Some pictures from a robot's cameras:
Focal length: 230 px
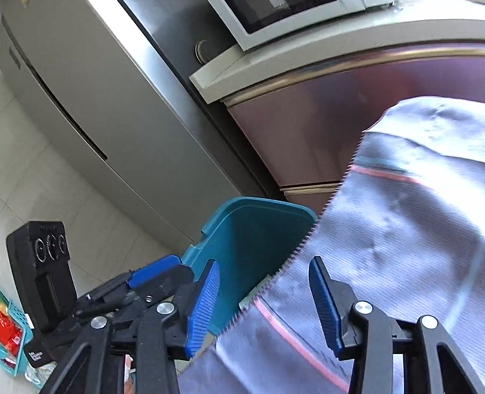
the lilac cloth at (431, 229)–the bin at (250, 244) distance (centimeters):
31.5
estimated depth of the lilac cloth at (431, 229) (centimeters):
11.9
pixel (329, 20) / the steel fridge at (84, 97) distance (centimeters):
71.7
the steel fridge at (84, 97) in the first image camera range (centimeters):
53.9
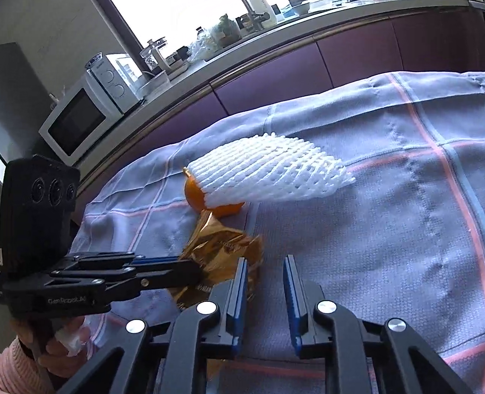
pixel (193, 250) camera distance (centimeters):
15.9
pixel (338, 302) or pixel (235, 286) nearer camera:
pixel (235, 286)
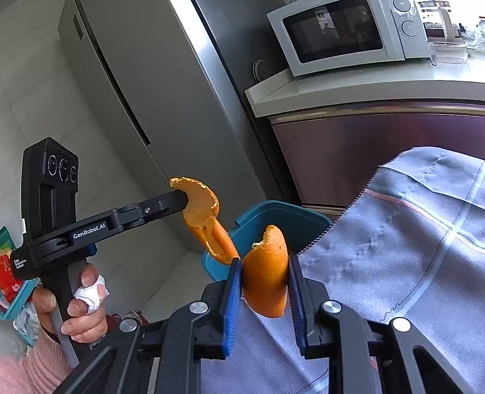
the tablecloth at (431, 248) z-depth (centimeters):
15.9
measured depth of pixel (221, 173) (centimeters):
75.3
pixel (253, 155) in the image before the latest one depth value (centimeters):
17.2
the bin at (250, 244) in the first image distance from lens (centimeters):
40.5
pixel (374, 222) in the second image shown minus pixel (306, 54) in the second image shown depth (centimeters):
-43.8
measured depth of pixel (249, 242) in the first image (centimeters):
40.3
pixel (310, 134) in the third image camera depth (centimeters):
56.2
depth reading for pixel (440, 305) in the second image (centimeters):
7.5
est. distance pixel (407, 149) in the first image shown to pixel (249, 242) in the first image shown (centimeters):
29.9
